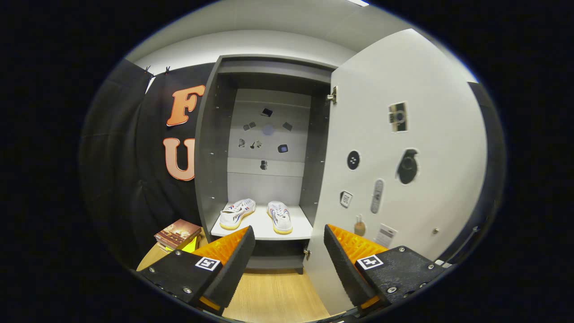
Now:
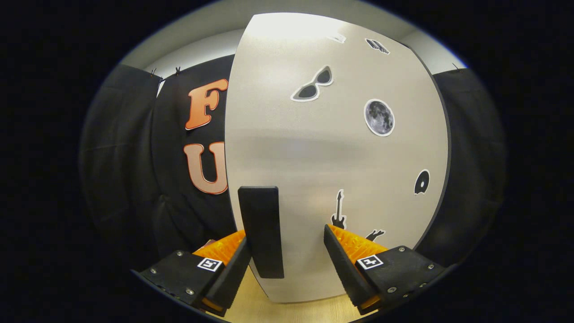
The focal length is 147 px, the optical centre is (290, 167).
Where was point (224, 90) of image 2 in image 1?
[201, 96]
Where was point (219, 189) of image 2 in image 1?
[188, 176]
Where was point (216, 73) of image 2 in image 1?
[197, 78]
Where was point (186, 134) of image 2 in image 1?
[166, 129]
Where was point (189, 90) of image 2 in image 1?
[173, 91]
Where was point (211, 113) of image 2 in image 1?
[188, 114]
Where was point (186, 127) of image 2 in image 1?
[167, 123]
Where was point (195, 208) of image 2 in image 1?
[167, 192]
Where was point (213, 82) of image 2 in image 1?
[194, 87]
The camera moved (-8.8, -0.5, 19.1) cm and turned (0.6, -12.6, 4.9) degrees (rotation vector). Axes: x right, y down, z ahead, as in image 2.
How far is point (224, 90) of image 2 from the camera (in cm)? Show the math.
Same point in image 1: (201, 96)
Lens distortion: too large to triangulate
Depth by eye ≈ 61.9 cm
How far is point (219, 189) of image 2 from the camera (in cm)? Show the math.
Same point in image 1: (188, 176)
Lens distortion: too large to triangulate
Depth by eye ≈ 65.2 cm
